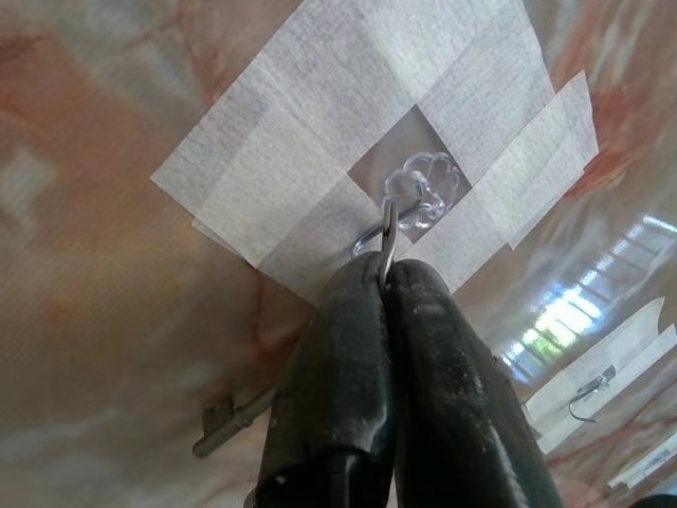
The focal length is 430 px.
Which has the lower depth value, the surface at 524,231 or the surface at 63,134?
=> The surface at 63,134.
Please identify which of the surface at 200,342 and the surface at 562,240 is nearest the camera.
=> The surface at 200,342.
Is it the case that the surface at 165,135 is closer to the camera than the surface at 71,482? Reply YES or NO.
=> YES.
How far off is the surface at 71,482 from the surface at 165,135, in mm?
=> 94 millimetres.
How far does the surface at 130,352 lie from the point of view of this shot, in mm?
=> 98 millimetres.
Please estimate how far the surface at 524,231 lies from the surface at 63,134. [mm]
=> 124 millimetres.
